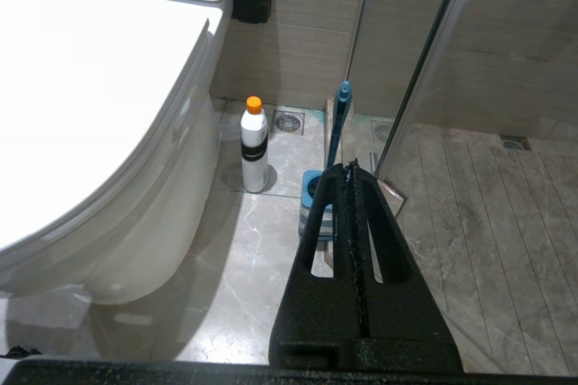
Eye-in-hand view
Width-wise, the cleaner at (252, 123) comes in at 6.1 centimeters.
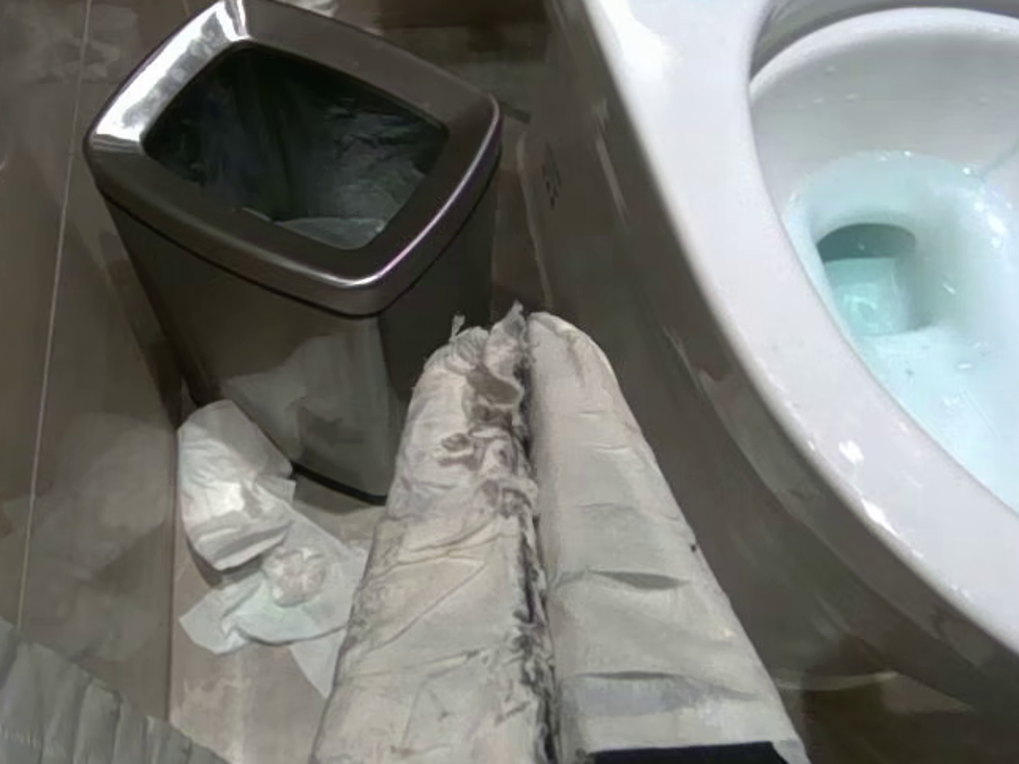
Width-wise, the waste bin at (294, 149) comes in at 26.3 centimeters.
